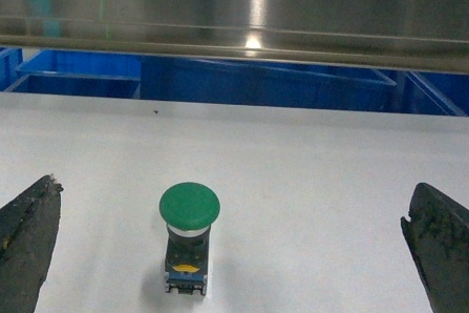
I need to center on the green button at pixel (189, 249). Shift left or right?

left

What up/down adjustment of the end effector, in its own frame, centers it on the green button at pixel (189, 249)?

5.5 inches down

